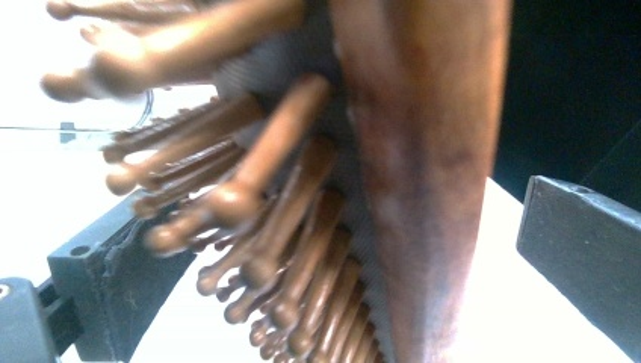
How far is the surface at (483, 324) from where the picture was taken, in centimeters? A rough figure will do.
about 27 centimeters
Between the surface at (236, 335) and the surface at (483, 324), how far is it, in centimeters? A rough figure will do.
about 20 centimeters
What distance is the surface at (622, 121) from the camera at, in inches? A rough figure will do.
about 29 inches
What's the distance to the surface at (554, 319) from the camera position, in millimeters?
about 293 millimeters
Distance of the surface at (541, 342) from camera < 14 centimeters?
no
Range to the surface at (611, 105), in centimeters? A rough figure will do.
about 74 centimeters
